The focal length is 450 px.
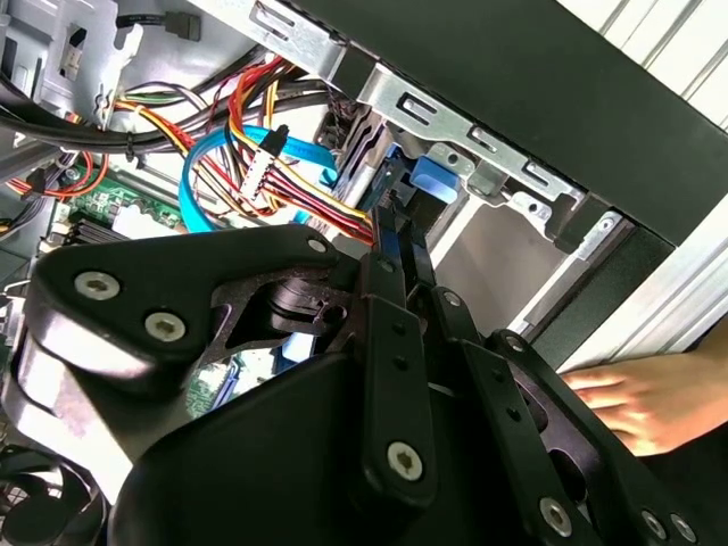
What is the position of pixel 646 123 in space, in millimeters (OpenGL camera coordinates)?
(86, 45, -135)

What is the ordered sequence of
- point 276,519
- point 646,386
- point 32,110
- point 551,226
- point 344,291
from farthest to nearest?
1. point 646,386
2. point 32,110
3. point 551,226
4. point 344,291
5. point 276,519

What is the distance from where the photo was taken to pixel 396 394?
0.249 ft

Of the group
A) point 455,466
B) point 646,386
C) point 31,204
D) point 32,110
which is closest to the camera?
point 455,466

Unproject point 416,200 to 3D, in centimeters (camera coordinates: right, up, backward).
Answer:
(2.0, 2.6, -16.5)

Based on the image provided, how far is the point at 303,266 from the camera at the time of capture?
0.104 metres

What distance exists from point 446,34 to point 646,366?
38.9 cm

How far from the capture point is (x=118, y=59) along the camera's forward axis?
220mm

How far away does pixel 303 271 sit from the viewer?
0.105 meters

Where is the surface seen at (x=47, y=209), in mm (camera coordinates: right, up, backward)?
(-213, 41, -300)

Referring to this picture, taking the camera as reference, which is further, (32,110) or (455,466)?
(32,110)

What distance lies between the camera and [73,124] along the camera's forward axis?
0.226 metres

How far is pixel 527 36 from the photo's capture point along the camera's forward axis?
0.122m

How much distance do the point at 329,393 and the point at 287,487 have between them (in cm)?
2.1

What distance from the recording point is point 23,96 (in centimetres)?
18.7

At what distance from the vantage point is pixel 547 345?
17.5 cm

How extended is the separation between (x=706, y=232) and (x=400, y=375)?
38.2cm

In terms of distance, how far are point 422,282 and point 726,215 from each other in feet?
1.128

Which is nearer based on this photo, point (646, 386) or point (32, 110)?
point (32, 110)

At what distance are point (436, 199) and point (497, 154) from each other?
30mm

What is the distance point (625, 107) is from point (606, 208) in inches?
1.33

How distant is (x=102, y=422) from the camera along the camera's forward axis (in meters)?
0.066

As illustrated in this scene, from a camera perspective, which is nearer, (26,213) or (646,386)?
(26,213)
